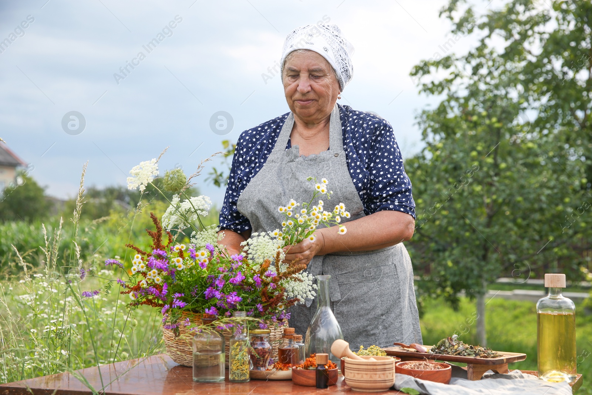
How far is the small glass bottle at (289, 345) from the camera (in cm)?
167.5
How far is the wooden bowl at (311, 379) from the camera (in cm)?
151.4
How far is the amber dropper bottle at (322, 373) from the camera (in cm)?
149.4
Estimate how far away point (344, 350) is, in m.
1.561
